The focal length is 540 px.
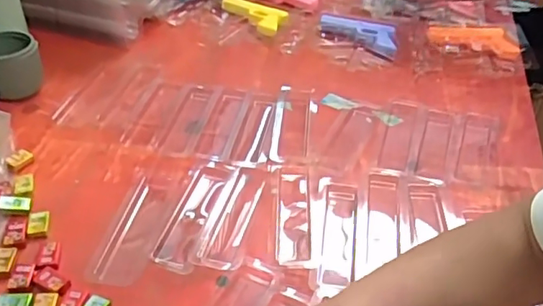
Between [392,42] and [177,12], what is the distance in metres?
0.310

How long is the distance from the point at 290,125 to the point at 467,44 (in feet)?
0.989

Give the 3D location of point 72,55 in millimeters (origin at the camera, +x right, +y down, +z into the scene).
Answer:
(-255, -123, 728)

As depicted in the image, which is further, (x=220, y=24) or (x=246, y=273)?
(x=220, y=24)

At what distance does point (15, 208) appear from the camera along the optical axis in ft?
1.688

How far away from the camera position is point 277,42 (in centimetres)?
74.9

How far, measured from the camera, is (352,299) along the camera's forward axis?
340 millimetres

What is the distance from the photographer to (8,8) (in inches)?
27.16

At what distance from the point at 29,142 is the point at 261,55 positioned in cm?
29.9

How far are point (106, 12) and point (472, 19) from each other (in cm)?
50.8

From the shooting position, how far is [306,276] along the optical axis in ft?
1.484

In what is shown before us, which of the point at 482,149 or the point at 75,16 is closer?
the point at 482,149

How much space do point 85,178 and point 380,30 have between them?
17.52 inches

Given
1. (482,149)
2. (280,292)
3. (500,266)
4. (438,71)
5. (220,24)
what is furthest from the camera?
(220,24)

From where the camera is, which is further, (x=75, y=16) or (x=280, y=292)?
(x=75, y=16)

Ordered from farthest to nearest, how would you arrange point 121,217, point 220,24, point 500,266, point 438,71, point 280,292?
1. point 220,24
2. point 438,71
3. point 121,217
4. point 280,292
5. point 500,266

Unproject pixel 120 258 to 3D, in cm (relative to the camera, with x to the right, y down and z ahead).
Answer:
(-12.8, 9.0, 46.3)

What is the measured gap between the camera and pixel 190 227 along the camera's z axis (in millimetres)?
502

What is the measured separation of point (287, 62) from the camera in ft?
2.344

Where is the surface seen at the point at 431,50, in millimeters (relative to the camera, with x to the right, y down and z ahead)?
(218, -138, 738)

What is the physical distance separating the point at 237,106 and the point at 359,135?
0.147 m

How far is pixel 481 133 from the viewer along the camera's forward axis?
2.001 feet

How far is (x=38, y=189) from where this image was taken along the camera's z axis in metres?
0.537
